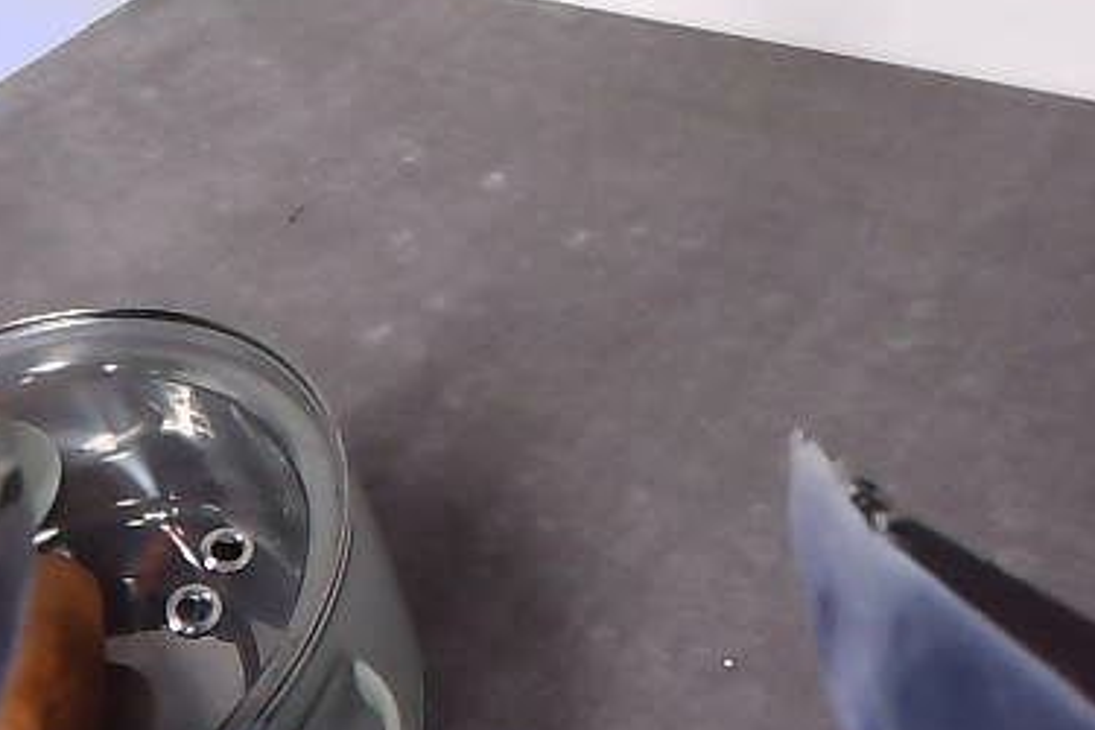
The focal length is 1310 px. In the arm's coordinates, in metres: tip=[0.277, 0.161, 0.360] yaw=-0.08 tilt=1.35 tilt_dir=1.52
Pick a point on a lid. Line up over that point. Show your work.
Lid: pixel (200, 500)
Spot straight below the gripper: below the picture
Error right in the picture ≈ -0.114 m
Error up in the picture ≈ 0.273 m
Picture right, in the arm's axes = (cos(yaw), sin(yaw)) = (cos(-0.08), sin(-0.08)) = (0.997, -0.080)
Picture up, in the arm's axes = (-sin(yaw), cos(yaw)) = (0.080, 0.997)
Move = error right * picture right + error up * picture up = -0.114 * (0.997, -0.080) + 0.273 * (0.080, 0.997) = (-0.092, 0.281) m
New position = tip + move = (0.277, 0.161) + (-0.092, 0.281) = (0.185, 0.442) m
Distance to move = sqrt((-0.092)^2 + 0.281^2) = 0.296 m
Lined up before moving (within 0.02 m)? 0.296 >= 0.02, so no
